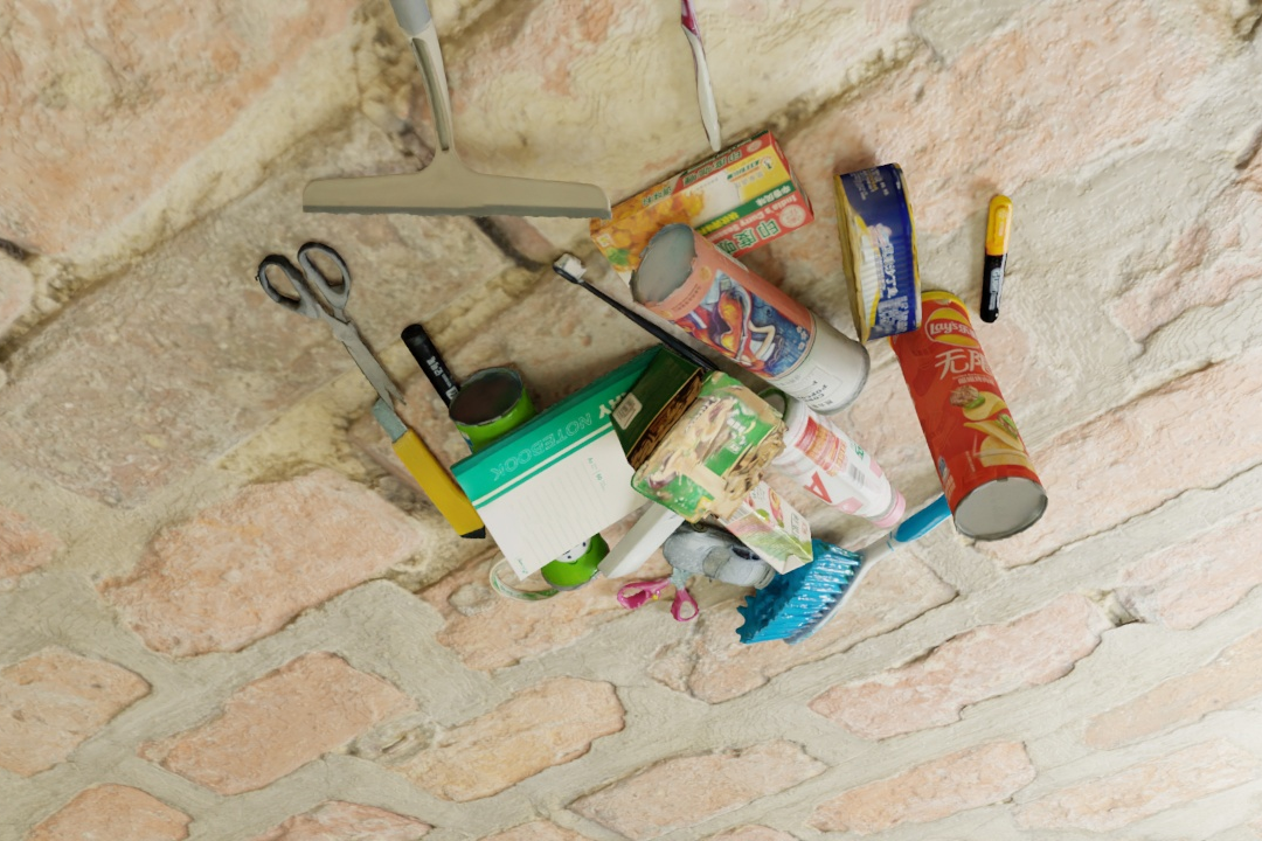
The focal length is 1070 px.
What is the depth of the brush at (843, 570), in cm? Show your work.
Opposite edges: (772, 641), (942, 495)
True size across the view ~ 22.9 cm
Apparent size = sqrt((942 - 772)**2 + (641 - 495)**2) = 224 px
Distance from the camera = focal length * true size / apparent size = 1070 * 22.9 / 224 = 109.4 cm
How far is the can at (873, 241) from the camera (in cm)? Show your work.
Opposite edges: (868, 167), (892, 335)
True size across the view ~ 13.0 cm
Apparent size = sqrt((892 - 868)**2 + (335 - 167)**2) = 170 px
Distance from the camera = focal length * true size / apparent size = 1070 * 13.0 / 170 = 81.8 cm
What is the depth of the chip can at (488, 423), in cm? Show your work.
Opposite edges: (471, 373), (590, 580)
True size across the view ~ 21.9 cm
Apparent size = sqrt((590 - 471)**2 + (580 - 373)**2) = 239 px
Distance from the camera = focal length * true size / apparent size = 1070 * 21.9 / 239 = 98.0 cm
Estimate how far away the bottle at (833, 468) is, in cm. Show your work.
Opposite edges: (767, 402), (899, 492)
True size across the view ~ 14.8 cm
Apparent size = sqrt((899 - 767)**2 + (492 - 402)**2) = 160 px
Distance from the camera = focal length * true size / apparent size = 1070 * 14.8 / 160 = 99.0 cm
